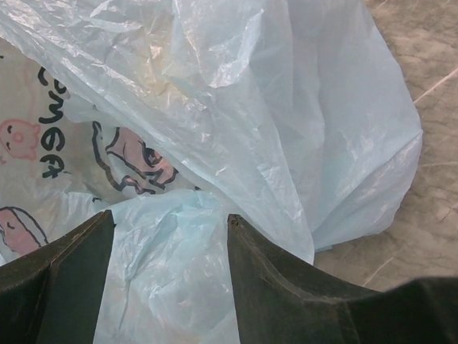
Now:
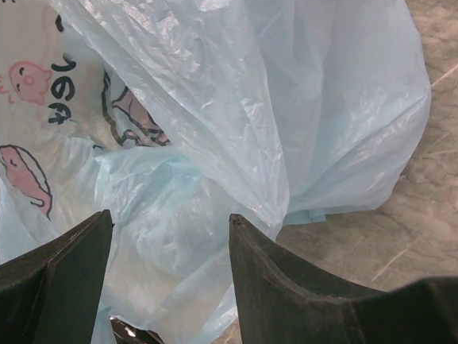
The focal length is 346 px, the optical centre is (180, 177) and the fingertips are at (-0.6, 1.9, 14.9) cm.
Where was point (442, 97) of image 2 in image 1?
[424, 113]
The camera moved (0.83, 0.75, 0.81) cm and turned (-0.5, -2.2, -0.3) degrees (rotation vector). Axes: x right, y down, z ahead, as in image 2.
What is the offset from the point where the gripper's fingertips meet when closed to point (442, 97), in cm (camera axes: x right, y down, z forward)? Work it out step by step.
In image 1: (424, 113)
Lens distortion: small, but the shift is too small to rely on once the turn is undone
Depth: about 24.2 cm
Right of the camera: about 18.6 cm
Down from the camera: about -5.7 cm
From the fingertips = (right, down, depth) - fingertips = (18.6, -5.7, 24.2) - (-0.6, 1.9, 14.9) = (19.2, -7.6, 9.3) cm
Between the fingers? no
